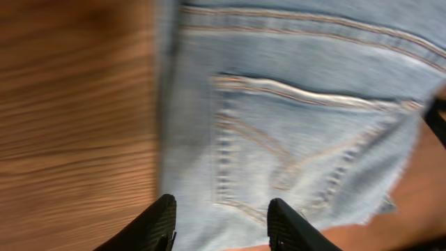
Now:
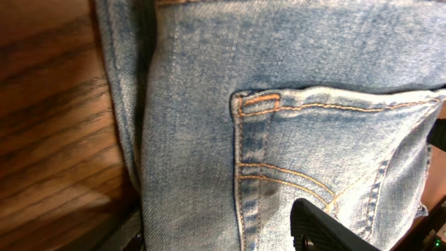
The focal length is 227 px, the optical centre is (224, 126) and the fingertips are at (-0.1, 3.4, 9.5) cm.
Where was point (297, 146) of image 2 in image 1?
[258, 114]
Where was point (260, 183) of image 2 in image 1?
[231, 132]
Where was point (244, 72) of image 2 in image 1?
[220, 64]
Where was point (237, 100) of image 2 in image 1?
[212, 77]
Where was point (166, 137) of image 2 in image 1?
[177, 90]
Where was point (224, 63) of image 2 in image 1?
[208, 58]
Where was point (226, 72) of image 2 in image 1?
[209, 62]
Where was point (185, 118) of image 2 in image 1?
[185, 82]
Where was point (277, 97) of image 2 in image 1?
[239, 80]
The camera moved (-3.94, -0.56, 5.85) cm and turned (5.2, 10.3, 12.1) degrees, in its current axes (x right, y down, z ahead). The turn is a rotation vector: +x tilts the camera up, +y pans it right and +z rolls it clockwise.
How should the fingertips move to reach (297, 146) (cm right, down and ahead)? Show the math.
Match in image 1: (258, 114)
Lens distortion: small
With the camera's turn undone = (258, 114) rotated by (-5.2, -10.3, -12.1) degrees = (216, 132)
Disparity in x = 216 - 297 = -81 px
Pixels from centre = 216 - 224 = -8 px
Depth = (focal length * move right - pixels from centre * move ahead) / disparity = (227 * (-3.94) - (-8) * 5.85) / (-81) = (-894.38 - (-46.8)) / (-81) = -847.58 / (-81) = 10.5 cm
Right of the camera = (x - centre x) * depth / focal length = (297 - 224) * 10.5 / 227 = 3.4 cm
Down from the camera = (y - centre y) * depth / focal length = (146 - 126) * 10.5 / 227 = 0.9 cm
Offset = (right, down, depth) - fingertips = (3.4, 0.9, 10.5) - (-0.1, 3.4, 9.5) = (3.5, -2.5, 1.0) cm
Is that point where the fingertips would close? no
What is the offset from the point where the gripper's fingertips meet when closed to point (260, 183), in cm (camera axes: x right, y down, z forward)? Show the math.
Match in image 1: (231, 132)
Lens distortion: small
With the camera's turn undone = (231, 132) rotated by (-5.2, -10.3, -12.1) degrees = (193, 156)
Disparity in x = 193 - 260 = -67 px
Pixels from centre = 193 - 224 = -31 px
Depth = (focal length * move right - pixels from centre * move ahead) / disparity = (227 * (-3.94) - (-31) * 5.85) / (-67) = (-894.38 - (-181.35)) / (-67) = -713.03 / (-67) = 10.6 cm
Right of the camera = (x - centre x) * depth / focal length = (260 - 224) * 10.6 / 227 = 1.7 cm
Down from the camera = (y - centre y) * depth / focal length = (183 - 126) * 10.6 / 227 = 2.7 cm
Offset = (right, down, depth) - fingertips = (1.7, 2.7, 10.6) - (-0.1, 3.4, 9.5) = (1.8, -0.7, 1.1) cm
Is that point where the fingertips would close? maybe
